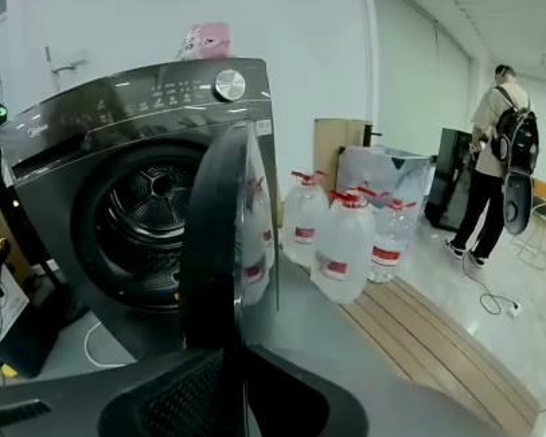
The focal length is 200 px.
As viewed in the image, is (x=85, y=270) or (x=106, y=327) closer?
(x=85, y=270)

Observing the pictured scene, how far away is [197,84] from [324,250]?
766mm

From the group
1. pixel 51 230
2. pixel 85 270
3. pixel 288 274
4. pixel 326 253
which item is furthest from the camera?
pixel 288 274

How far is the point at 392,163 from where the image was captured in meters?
1.16

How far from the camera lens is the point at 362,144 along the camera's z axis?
5.285 ft

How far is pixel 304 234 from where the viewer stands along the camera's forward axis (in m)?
1.11

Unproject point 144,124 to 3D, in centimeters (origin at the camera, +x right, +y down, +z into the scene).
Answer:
(-23.3, -18.5, 32.2)

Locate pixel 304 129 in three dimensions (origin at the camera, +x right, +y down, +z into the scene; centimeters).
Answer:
(22.0, -59.9, 134.3)

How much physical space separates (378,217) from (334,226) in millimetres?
437

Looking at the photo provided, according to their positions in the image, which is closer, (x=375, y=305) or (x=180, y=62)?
(x=180, y=62)

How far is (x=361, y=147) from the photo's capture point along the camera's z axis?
147.2cm

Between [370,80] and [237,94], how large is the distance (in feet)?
5.39

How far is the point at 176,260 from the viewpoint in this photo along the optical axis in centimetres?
54.8

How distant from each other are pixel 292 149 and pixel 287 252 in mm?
675

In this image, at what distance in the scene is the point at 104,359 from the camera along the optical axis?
0.53 m

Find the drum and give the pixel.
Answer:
(152, 221)

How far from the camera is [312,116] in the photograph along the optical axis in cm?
133.8

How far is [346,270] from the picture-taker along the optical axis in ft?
2.79
